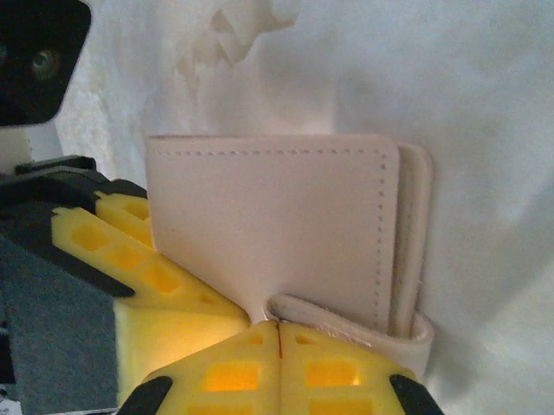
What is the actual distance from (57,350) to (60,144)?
0.59 metres

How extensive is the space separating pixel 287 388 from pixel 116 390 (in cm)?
5.8

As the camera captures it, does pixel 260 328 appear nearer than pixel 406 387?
No

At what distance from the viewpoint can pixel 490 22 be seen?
0.06 metres

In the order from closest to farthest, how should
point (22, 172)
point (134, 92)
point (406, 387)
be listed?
point (406, 387), point (22, 172), point (134, 92)

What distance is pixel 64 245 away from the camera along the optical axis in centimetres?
8.9

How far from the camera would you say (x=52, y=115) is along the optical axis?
11.3 centimetres

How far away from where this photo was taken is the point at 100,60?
0.25 metres

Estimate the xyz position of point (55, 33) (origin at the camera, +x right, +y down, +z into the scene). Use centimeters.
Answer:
(-6.4, -5.2, 9.8)

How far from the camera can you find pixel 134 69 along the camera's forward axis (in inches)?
7.83

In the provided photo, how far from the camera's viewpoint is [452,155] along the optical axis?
0.07 metres

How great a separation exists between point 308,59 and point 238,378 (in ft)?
0.27

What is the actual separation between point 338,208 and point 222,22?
0.09m

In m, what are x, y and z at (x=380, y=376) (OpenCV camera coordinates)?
(0.019, 0.031, 0.064)

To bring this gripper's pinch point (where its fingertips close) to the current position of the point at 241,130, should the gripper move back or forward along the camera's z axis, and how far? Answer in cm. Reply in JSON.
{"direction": "forward", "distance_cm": 3.6}

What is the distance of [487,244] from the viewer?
70mm

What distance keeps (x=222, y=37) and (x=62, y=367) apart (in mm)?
117

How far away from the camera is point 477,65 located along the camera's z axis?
0.06m

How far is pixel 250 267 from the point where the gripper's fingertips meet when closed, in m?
0.02

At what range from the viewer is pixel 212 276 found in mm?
100

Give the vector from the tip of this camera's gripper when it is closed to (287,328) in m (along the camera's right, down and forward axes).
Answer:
(0.002, -0.006, -0.008)

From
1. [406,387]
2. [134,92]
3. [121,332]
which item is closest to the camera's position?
[406,387]

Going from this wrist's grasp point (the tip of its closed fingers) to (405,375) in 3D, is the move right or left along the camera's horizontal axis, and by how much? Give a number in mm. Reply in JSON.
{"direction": "right", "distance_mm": 24}

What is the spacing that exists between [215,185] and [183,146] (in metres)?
0.01

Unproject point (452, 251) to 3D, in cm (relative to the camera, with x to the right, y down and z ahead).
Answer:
(3.9, 0.9, 7.6)

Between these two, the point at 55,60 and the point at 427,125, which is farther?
the point at 55,60

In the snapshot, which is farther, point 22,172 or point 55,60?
point 22,172
